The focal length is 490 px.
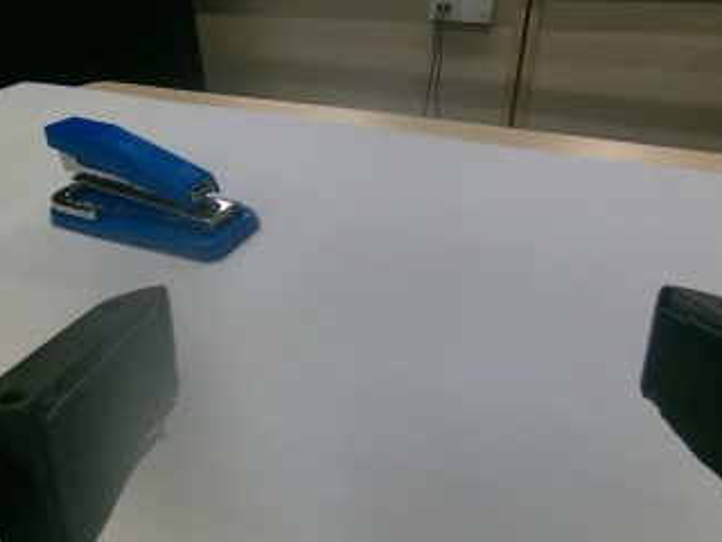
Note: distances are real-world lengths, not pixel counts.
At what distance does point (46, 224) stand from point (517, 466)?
12.08 inches

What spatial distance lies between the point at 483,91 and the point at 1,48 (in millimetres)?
1158

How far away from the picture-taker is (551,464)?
16.6 centimetres

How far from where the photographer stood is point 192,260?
0.272 m

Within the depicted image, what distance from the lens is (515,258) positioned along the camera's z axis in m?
0.264

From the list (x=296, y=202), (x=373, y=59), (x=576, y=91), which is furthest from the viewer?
(x=373, y=59)

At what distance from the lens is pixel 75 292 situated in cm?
25.1

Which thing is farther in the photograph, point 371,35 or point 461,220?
point 371,35

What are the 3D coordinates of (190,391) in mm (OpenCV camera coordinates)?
(-68, 48, 196)

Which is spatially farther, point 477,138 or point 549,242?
point 477,138

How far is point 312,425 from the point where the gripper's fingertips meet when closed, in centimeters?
9.0

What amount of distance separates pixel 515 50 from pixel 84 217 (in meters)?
1.343

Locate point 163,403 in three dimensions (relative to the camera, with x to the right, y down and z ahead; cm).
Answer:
(-3.4, 2.3, 8.4)

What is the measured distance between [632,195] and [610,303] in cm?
12.0

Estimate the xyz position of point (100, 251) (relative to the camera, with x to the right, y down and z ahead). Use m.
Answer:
(-0.150, -0.011, 0.282)

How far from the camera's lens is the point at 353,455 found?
0.563 feet

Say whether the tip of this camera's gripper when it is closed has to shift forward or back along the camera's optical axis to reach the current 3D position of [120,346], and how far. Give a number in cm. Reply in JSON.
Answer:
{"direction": "back", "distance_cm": 4.1}

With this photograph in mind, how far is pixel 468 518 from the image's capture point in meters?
0.152

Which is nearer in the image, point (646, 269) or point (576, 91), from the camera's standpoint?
point (646, 269)

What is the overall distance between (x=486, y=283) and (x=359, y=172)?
0.492ft

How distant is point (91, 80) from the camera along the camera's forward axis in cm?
104.0

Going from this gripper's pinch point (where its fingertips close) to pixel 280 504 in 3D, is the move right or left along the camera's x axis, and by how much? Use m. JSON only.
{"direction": "left", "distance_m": 0.035}

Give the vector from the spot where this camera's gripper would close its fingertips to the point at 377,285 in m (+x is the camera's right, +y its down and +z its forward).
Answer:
(-0.001, 0.001, 0.136)

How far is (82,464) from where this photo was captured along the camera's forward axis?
0.204 ft

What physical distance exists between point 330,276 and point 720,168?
350 millimetres

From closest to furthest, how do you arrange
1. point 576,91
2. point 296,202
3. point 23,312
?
1. point 23,312
2. point 296,202
3. point 576,91

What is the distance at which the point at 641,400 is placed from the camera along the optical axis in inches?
7.29
